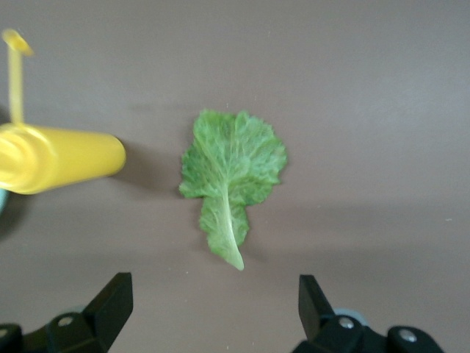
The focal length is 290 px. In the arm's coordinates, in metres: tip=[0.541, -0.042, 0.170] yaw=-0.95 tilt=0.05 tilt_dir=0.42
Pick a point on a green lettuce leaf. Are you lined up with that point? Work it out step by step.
Green lettuce leaf: at (233, 161)
Going straight down, the gripper lands at: (224, 224)
Offset right in the picture ≈ 0.012 m
Offset up in the picture ≈ 0.068 m
Picture right, in the arm's axes = (cos(yaw), sin(yaw)) = (cos(-0.95), sin(-0.95)) = (0.582, -0.813)
Picture up, in the arm's axes = (-sin(yaw), cos(yaw)) = (0.813, 0.582)
Move = offset right * picture right + offset up * picture up = 0.012 * (0.582, -0.813) + 0.068 * (0.813, 0.582) = (0.062, 0.030) m
Goal = tip + move = (0.541, -0.042) + (0.062, 0.030) = (0.603, -0.012) m
Length of the move = sqrt(0.062^2 + 0.030^2) = 0.069 m
Lined up (within 0.02 m)? 0.069 >= 0.02, so no
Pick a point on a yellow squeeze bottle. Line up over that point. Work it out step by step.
Yellow squeeze bottle: at (42, 158)
Going straight down, the gripper lands at: (224, 224)
Offset right in the picture ≈ -0.116 m
Offset up in the picture ≈ 0.073 m
Picture right, in the arm's axes = (cos(yaw), sin(yaw)) = (cos(-0.95), sin(-0.95)) = (0.582, -0.813)
Picture up, in the arm's axes = (-sin(yaw), cos(yaw)) = (0.813, 0.582)
Move = offset right * picture right + offset up * picture up = -0.116 * (0.582, -0.813) + 0.073 * (0.813, 0.582) = (-0.008, 0.137) m
Goal = tip + move = (0.541, -0.042) + (-0.008, 0.137) = (0.533, 0.095) m
Length of the move = sqrt((-0.008)^2 + 0.137^2) = 0.137 m
Lined up already (within 0.02 m)? 0.137 >= 0.02, so no
